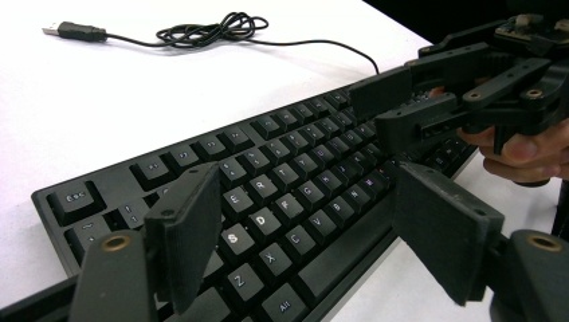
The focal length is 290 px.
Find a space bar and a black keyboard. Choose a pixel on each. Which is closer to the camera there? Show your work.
Space bar: pixel (314, 281), depth ≈ 14.6 cm
Black keyboard: pixel (309, 173), depth ≈ 19.3 cm
Depths: 14.6 < 19.3
Closer: space bar
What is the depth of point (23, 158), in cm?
16.5
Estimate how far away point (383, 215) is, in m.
0.189
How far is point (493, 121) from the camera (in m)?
0.138
